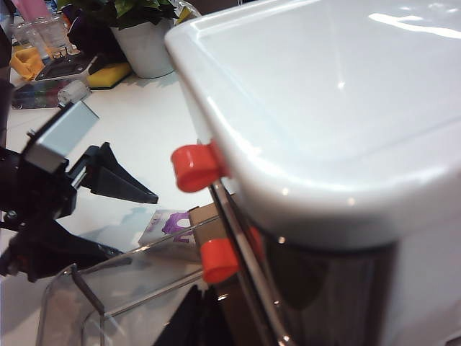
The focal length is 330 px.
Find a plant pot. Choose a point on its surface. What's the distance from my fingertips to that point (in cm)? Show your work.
Where the fingertips would meet: at (204, 299), depth ≈ 9.6 cm
Plant pot: at (141, 43), depth ≈ 77.7 cm
Forward = object depth − fingertip depth = 77.7 − 9.6 = 68.1 cm
Right of the fingertips ≈ -21.1 cm
Down from the fingertips ≈ -34.0 cm
Distance = √(forward² + right² + down²) = √(68.1² + (-21.1)² + (-34.0)²) = 79.0 cm
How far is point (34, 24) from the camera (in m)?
1.092
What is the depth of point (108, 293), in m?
0.340
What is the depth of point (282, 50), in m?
0.106
